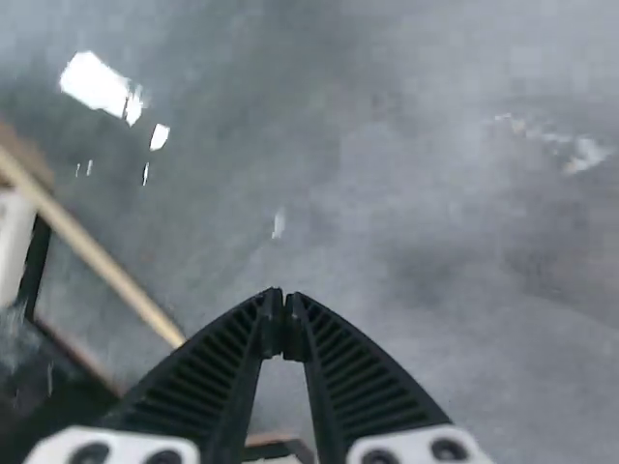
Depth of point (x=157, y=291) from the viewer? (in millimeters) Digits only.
205

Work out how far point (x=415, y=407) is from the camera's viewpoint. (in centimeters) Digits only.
8.6

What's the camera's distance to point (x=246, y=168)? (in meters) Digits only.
0.195

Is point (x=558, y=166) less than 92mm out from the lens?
no

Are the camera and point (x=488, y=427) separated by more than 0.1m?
yes

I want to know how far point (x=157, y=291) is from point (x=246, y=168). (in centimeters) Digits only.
7.1

